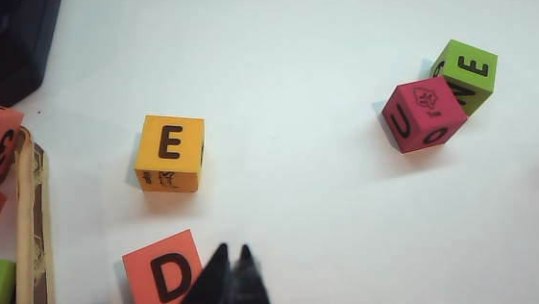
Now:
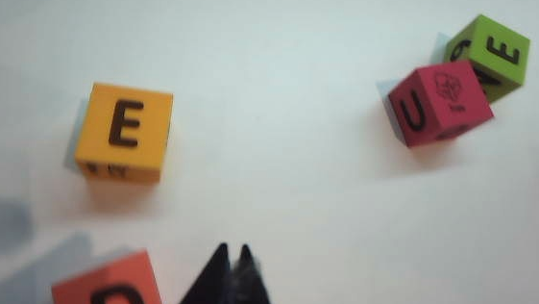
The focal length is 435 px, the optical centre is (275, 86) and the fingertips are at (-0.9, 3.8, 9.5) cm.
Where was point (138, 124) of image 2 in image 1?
[179, 141]
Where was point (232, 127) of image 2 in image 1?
[253, 145]
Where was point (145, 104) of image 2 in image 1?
[183, 127]
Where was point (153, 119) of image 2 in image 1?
[190, 137]
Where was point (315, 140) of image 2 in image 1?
[321, 152]
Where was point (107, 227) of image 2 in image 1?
[160, 224]
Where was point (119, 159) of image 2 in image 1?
[167, 167]
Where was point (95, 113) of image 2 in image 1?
[147, 136]
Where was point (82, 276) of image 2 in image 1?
[143, 248]
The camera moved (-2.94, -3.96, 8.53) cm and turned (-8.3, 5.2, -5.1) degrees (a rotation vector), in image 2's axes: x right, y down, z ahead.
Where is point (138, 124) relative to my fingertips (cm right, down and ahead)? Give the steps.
In image 1: (179, 141)
Lens distortion: small
With the camera's turn undone = (179, 141) rotated by (8.3, -5.2, 5.1) degrees = (136, 68)
Parallax in y = 68 - 124 = -56 px
Pixels from centre = 68 - 86 = -18 px
Depth = (focal length · move down - pixels from centre · move ahead) / parallax = (435 · (-3.96) - (-18) · 8.53) / (-56) = (-1722.6 - (-153.54)) / (-56) = -1569.06 / (-56) = 28.0 cm
Right of the camera = (x - centre x) · depth / focal length = (138 - 275) · 28.0 / 435 = -8.8 cm
Down from the camera = (y - centre y) · depth / focal length = (124 - 86) · 28.0 / 435 = 2.4 cm
From the fingertips = (right, down, depth) - fingertips = (-8.8, 2.4, 28.0) - (-0.9, 3.8, 9.5) = (-7.9, -1.4, 18.5) cm
Between the fingers? no
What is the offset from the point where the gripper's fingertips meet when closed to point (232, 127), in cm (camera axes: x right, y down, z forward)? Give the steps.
In image 1: (253, 145)
Lens distortion: small
With the camera's turn undone = (253, 145) rotated by (8.3, -5.2, 5.1) degrees = (211, 78)
Parallax in y = 78 - 127 = -49 px
Pixels from centre = 78 - 86 = -8 px
Depth = (focal length · move down - pixels from centre · move ahead) / parallax = (435 · (-3.96) - (-8) · 8.53) / (-49) = (-1722.6 - (-68.24)) / (-49) = -1654.36 / (-49) = 33.8 cm
Right of the camera = (x - centre x) · depth / focal length = (232 - 275) · 33.8 / 435 = -3.3 cm
Down from the camera = (y - centre y) · depth / focal length = (127 - 86) · 33.8 / 435 = 3.2 cm
From the fingertips = (right, down, depth) - fingertips = (-3.3, 3.2, 33.8) - (-0.9, 3.8, 9.5) = (-2.4, -0.6, 24.3) cm
Between the fingers? no
